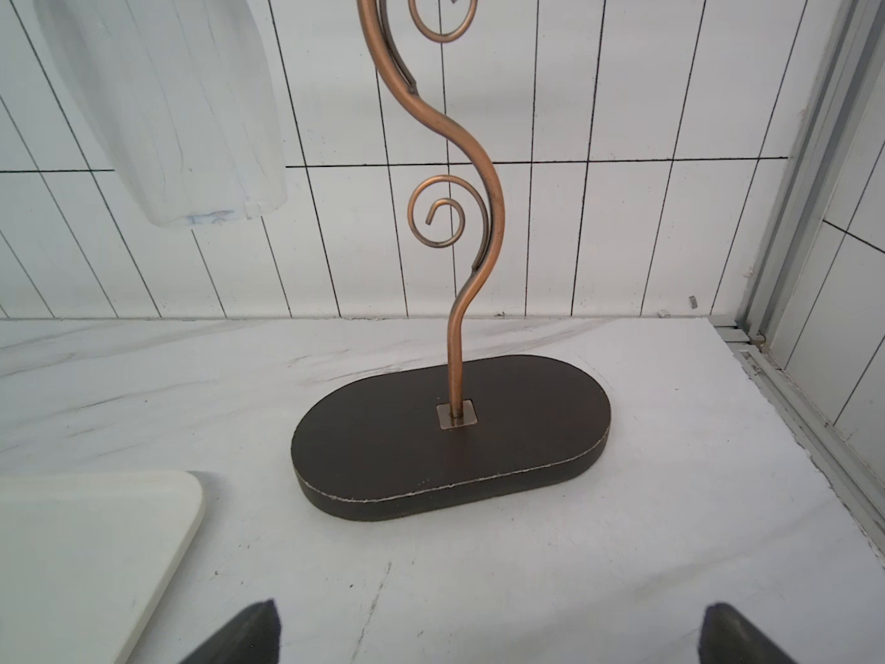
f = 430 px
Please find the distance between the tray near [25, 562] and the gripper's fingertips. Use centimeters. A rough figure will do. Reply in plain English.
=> Straight-line range from the fingertips to the tray near [25, 562]: 30 cm.
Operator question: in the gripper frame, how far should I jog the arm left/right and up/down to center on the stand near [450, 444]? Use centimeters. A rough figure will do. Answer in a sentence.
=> The alignment correction needed for the stand near [450, 444] in the gripper's own frame is 3 cm to the left and 7 cm down.
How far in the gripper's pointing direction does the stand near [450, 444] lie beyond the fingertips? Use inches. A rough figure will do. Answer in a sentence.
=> Only counting the approach direction, the stand near [450, 444] is forward of the fingertip plane by 7 in.
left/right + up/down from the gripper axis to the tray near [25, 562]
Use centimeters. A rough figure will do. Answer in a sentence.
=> The sideways and vertical offset from the gripper's axis to the tray near [25, 562] is 26 cm to the left and 10 cm down.
